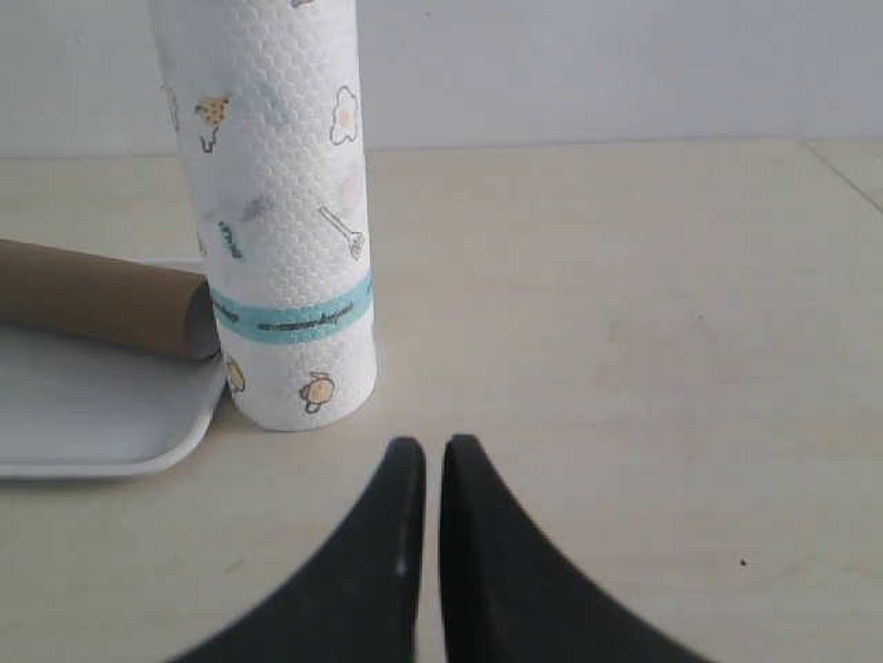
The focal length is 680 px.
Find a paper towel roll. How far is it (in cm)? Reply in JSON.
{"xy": [258, 72], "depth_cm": 26.3}
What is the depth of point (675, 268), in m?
0.497
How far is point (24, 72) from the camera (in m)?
0.633
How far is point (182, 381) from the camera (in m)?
0.402
